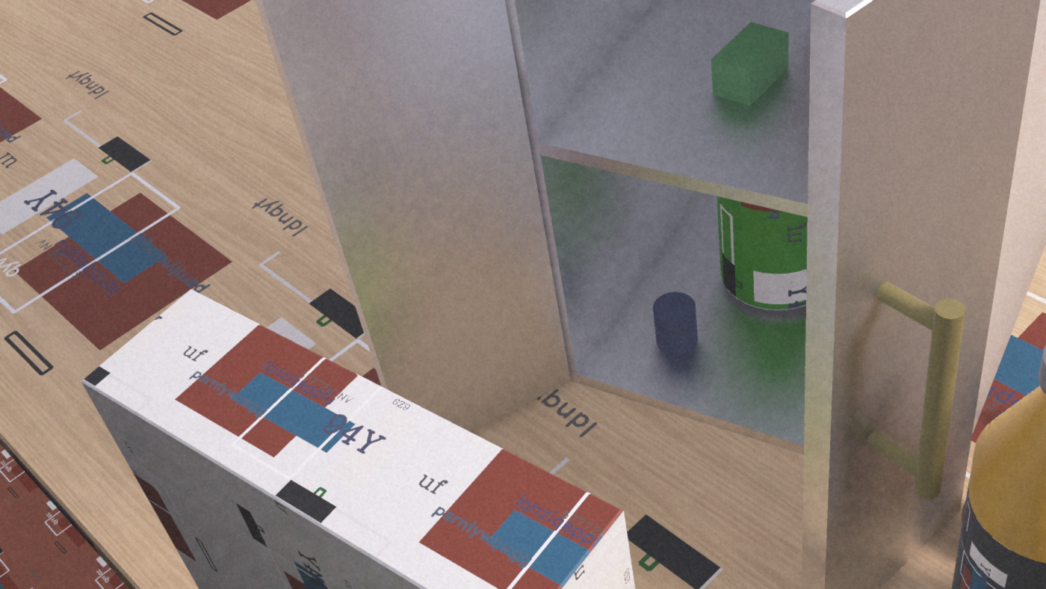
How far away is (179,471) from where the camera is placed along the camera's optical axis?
461mm

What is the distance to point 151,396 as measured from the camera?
1.491ft

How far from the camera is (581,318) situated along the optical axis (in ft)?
2.55

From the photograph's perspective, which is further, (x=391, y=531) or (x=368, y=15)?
(x=368, y=15)

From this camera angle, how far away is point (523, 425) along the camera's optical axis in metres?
0.78

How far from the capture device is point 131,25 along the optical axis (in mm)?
1203

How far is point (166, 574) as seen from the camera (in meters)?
0.74

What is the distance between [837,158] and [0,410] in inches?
24.98

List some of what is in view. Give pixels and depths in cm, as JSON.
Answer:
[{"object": "block", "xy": [750, 63], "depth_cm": 65.6}]

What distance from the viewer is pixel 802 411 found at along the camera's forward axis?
2.456 feet

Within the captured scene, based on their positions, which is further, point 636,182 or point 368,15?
point 636,182

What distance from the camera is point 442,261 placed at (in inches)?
27.10

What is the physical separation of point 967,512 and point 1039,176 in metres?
0.23

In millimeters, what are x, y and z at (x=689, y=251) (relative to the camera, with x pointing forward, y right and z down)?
(860, 112, -29)

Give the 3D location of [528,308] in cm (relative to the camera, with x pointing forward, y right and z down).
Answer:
(74.3, 0.3, 0.8)

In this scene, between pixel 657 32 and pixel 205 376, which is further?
pixel 657 32

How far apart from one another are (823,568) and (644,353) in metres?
0.23

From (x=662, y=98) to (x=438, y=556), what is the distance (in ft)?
1.19
